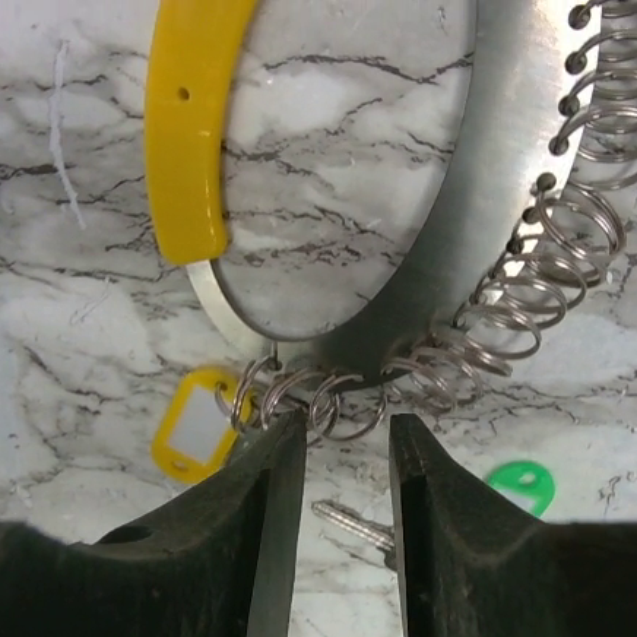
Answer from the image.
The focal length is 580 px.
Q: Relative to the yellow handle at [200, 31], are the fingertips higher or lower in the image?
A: lower
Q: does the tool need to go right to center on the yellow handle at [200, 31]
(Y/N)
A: N
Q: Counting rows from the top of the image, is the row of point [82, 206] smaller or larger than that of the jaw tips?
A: smaller
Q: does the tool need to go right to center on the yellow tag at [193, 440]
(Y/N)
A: N
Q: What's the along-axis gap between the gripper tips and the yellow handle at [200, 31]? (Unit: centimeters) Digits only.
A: 4.6
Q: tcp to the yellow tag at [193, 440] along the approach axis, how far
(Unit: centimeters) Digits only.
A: 1.3
